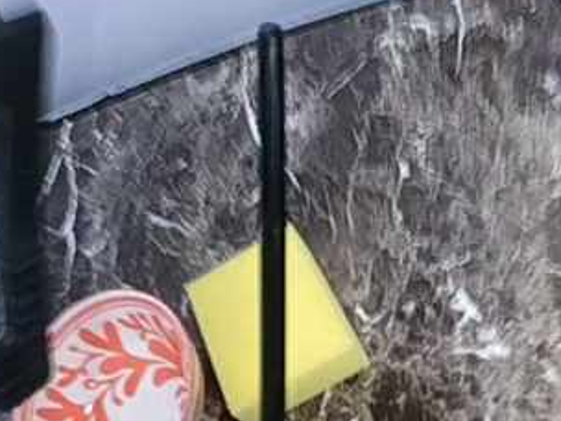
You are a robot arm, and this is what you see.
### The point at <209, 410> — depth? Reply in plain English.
Roughly 33.4 cm.

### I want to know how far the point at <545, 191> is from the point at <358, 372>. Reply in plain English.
Roughly 14.1 cm in a straight line.

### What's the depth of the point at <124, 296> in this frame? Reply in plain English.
I'd estimate 32.5 cm.

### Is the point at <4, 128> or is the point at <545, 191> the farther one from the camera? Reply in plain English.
It would be the point at <545, 191>.

